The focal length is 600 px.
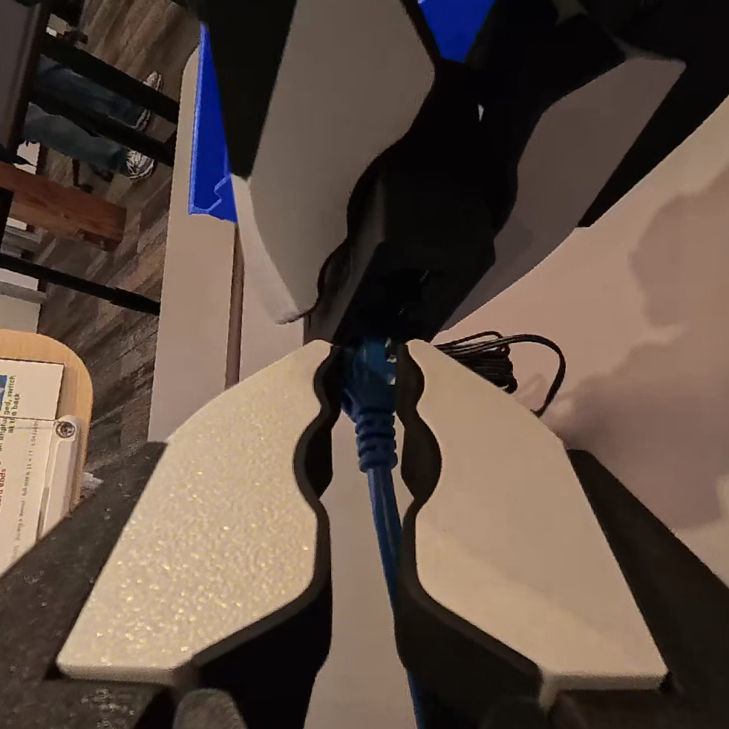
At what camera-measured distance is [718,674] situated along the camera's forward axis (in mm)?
62

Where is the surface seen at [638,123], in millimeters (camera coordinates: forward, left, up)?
(118, -53, 47)

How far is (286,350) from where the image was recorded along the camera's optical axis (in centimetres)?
49.1

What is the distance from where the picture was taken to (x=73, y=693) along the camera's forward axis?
0.060 m

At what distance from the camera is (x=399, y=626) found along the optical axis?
0.252 ft

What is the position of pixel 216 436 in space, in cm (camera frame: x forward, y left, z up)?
(9.6, 2.4, -1.2)

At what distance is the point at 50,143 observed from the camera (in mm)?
3173

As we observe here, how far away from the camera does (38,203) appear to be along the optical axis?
9.382 ft

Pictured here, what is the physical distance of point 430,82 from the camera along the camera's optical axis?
0.104 metres

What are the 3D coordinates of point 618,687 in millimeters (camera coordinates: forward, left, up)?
(61, -27, -34)

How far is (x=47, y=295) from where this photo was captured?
4.023 m

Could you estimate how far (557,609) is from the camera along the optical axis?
69 mm
